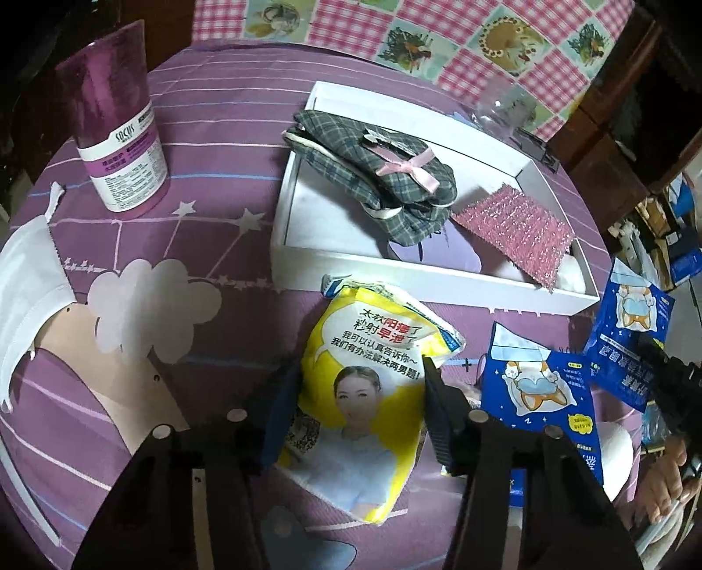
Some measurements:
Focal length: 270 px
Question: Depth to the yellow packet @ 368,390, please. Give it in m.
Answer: 0.102 metres

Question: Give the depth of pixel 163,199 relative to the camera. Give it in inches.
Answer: 5.7 inches

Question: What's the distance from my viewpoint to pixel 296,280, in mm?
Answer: 138 millimetres

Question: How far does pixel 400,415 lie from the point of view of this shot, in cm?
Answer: 10.0 centimetres

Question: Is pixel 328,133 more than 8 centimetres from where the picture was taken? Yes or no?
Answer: yes

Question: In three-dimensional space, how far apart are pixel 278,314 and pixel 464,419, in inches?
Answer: 4.0 inches

